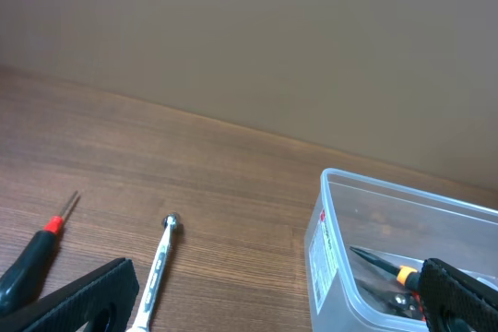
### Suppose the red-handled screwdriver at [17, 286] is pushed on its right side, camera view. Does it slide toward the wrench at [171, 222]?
no

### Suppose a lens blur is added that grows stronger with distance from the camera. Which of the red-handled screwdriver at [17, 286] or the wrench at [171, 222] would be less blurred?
the red-handled screwdriver

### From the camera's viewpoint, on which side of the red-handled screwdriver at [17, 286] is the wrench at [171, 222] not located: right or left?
left

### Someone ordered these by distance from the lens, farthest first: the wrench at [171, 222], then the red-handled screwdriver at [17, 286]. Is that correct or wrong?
correct

